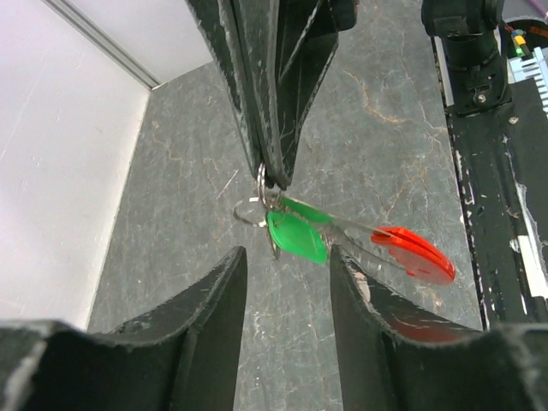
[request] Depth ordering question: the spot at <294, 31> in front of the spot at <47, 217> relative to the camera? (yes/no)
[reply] Yes
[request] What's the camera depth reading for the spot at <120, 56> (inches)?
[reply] The depth is 37.7 inches.
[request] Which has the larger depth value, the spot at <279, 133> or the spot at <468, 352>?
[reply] I think the spot at <279, 133>.
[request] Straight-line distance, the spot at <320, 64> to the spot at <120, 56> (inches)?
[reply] roughly 37.3 inches
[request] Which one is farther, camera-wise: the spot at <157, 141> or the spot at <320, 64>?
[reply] The spot at <157, 141>, I'd say.
